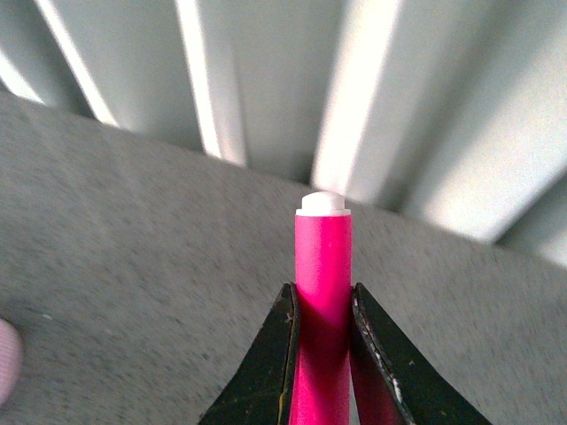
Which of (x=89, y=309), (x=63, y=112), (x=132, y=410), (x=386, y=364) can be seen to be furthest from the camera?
(x=63, y=112)

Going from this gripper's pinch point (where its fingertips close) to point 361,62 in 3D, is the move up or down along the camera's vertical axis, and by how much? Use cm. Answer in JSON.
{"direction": "up", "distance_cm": 12.3}

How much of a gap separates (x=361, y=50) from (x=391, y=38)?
0.075 ft

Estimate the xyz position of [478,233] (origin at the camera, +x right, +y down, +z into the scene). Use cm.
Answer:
(18.1, 1.5, 32.6)

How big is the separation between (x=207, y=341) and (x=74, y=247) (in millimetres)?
146

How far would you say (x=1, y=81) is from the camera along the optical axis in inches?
15.92

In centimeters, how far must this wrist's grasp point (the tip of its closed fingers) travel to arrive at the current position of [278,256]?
20.6

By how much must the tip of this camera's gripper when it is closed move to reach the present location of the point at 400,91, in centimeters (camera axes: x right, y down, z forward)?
(7.3, -11.0, 14.5)

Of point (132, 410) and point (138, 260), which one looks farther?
point (138, 260)

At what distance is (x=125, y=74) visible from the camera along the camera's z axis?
343 mm

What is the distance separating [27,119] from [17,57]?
0.064m

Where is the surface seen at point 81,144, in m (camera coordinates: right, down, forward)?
(-0.215, -0.077, 0.372)

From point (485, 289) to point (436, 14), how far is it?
21.9 cm

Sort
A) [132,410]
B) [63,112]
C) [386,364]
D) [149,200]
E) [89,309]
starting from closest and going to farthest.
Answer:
[386,364], [132,410], [89,309], [149,200], [63,112]

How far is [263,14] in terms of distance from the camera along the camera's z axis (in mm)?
255

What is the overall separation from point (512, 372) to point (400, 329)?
9.79 inches

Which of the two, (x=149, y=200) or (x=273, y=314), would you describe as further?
(x=149, y=200)

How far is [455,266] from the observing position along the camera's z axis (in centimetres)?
30.8

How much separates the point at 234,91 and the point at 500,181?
0.225 metres

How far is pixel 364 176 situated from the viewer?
12.92 inches

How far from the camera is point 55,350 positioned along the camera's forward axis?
0.253 metres

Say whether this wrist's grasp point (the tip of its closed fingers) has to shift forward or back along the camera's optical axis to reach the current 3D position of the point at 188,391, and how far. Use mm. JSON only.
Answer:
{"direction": "forward", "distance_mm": 141}

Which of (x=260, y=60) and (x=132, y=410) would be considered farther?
(x=260, y=60)

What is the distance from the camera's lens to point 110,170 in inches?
13.89

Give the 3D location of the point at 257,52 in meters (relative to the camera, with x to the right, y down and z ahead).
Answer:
(-0.021, -0.130, 0.278)

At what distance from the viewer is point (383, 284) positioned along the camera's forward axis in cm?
29.6

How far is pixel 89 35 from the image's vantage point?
299 mm
